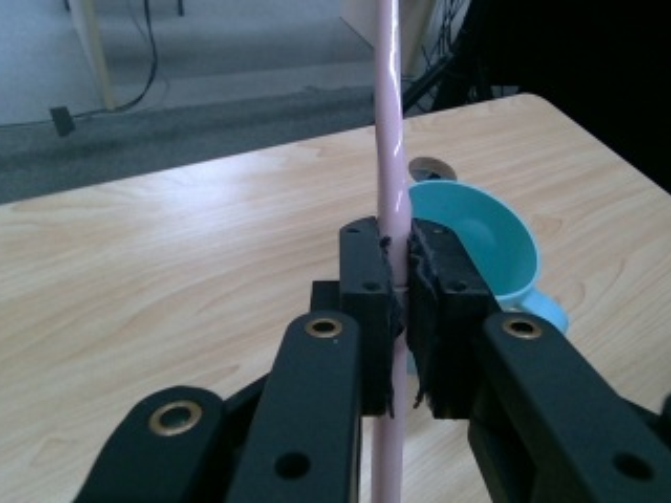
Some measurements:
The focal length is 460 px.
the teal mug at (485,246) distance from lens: 283mm
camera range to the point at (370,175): 429mm
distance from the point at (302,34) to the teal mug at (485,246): 2013mm
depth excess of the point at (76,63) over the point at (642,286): 1177mm
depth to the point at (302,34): 2033mm
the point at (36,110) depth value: 1389mm
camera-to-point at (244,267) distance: 334mm
